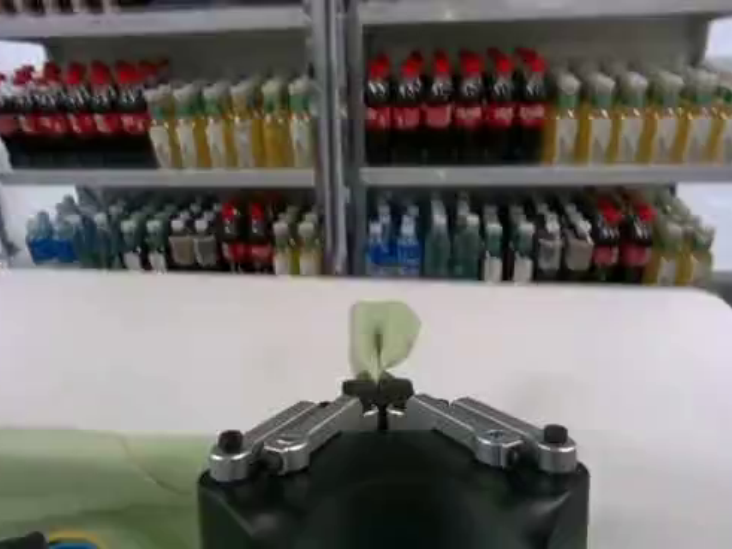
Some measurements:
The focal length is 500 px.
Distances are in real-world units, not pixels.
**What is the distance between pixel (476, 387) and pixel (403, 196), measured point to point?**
1.11 meters

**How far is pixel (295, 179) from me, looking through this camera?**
1.22 meters

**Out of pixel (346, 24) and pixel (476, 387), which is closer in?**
Pixel (476, 387)

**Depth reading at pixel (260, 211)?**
1.31 meters

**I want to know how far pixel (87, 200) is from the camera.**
1.52 meters

